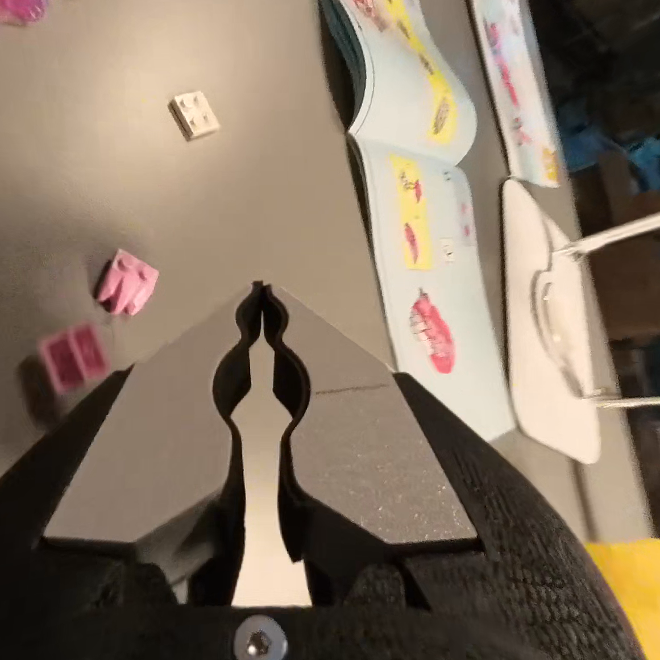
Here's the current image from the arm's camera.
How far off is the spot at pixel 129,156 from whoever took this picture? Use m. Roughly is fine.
Approximately 0.16 m.
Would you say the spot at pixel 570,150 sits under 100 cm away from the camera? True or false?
False.
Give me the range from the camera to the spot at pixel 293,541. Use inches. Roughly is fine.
Approximately 3 in.
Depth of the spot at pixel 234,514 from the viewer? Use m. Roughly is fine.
Approximately 0.07 m.
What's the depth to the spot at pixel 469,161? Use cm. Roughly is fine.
Approximately 39 cm.
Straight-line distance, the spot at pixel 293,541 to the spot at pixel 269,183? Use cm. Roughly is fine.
Approximately 17 cm.
